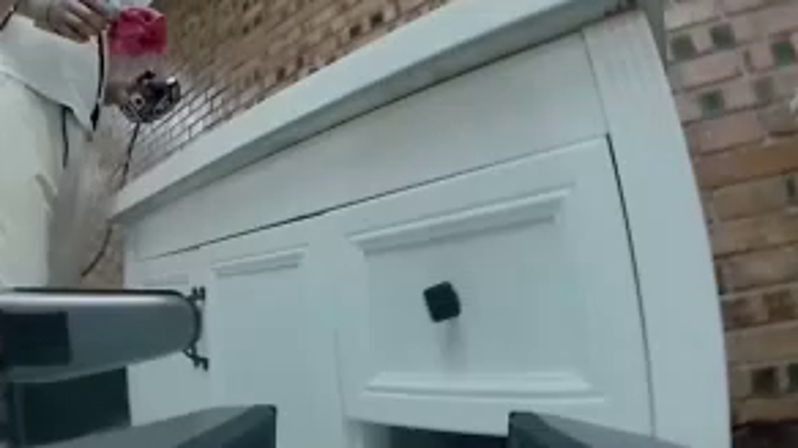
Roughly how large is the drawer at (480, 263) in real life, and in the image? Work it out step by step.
True size ≈ 21.7 cm
Opposite edges: (469, 172), (502, 433)
Size in pixels = √((502 - 469)² + (433 - 172)²) = 263 px
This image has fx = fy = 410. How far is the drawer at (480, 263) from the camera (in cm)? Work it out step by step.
Depth = focal length · true size / size in pixels = 410 · 21.7 / 263 = 33.8 cm
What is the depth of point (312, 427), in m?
0.431
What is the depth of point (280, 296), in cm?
48.8
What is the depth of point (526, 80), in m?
0.327
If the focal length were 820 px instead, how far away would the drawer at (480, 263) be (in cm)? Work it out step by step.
Depth = focal length · true size / size in pixels = 820 · 21.7 / 263 = 67.7 cm
